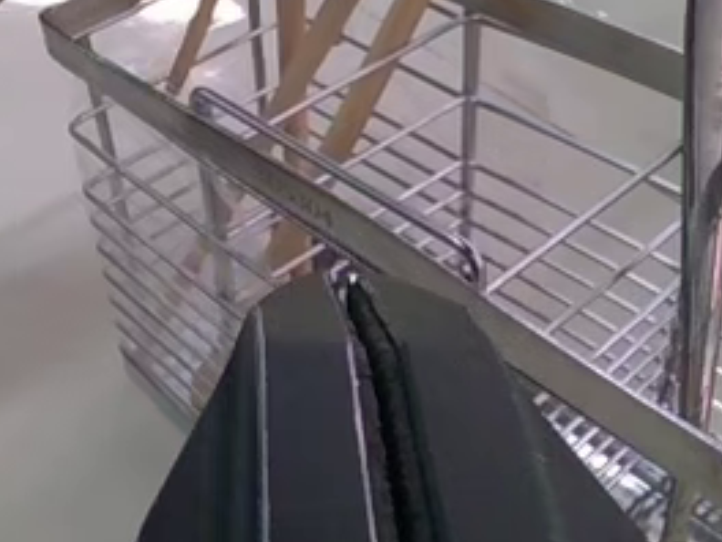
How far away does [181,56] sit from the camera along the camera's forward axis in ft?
0.897

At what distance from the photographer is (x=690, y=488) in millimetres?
170

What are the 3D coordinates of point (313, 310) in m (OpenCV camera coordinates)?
(-0.004, 0.003, 0.083)

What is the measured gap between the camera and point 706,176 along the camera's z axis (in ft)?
0.769

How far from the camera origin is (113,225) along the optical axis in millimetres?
296

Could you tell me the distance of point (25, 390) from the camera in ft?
1.138

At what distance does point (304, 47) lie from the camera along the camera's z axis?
0.916 feet

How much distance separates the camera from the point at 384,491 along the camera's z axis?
6.9cm

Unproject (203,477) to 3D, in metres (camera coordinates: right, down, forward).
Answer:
(-0.010, 0.013, 0.068)

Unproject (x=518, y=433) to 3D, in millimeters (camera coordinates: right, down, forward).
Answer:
(10, 10, 73)

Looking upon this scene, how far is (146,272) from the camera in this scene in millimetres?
310

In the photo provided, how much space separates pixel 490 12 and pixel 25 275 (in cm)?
21.4

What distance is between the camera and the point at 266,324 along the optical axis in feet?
0.262
